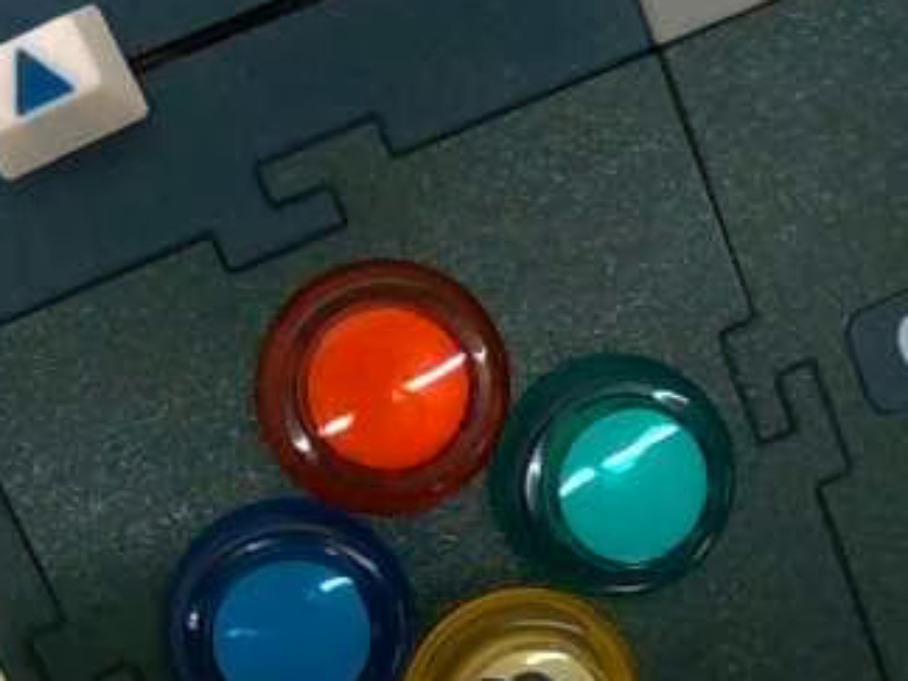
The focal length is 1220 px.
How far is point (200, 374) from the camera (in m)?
0.155
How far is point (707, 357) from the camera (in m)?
0.164
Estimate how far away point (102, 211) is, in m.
0.151
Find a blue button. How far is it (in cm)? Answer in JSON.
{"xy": [290, 626], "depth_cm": 15.4}
